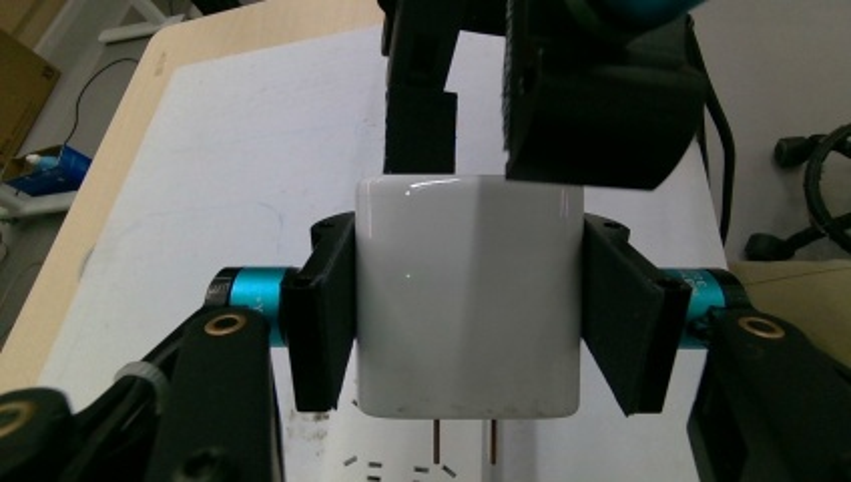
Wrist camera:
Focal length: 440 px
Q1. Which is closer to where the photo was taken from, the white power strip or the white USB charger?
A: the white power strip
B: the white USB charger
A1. B

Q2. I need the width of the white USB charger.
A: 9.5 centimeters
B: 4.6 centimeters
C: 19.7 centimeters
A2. B

